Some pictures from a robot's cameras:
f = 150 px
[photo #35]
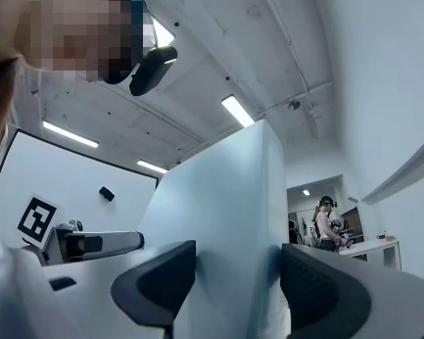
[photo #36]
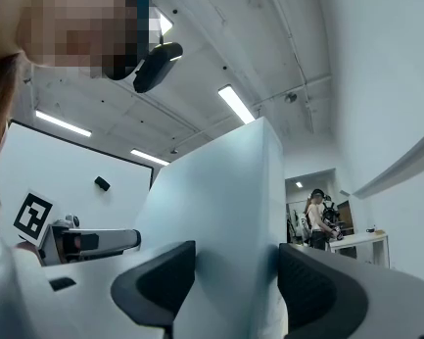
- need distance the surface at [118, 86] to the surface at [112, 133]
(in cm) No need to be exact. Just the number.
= 217
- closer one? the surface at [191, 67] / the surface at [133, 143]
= surface at [191, 67]
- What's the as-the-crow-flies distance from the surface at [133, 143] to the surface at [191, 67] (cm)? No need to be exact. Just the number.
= 335
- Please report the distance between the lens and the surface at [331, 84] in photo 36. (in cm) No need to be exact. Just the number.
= 166
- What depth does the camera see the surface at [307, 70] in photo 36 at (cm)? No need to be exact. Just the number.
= 161
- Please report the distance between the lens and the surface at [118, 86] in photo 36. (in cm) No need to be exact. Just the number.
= 227
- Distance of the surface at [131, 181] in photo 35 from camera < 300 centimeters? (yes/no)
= yes
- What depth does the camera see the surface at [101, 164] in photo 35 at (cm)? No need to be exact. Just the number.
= 103
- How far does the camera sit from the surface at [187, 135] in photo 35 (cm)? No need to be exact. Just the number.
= 347
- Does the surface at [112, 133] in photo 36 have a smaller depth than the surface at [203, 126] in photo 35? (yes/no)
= no
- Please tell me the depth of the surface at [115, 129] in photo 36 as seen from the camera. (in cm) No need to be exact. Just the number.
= 383
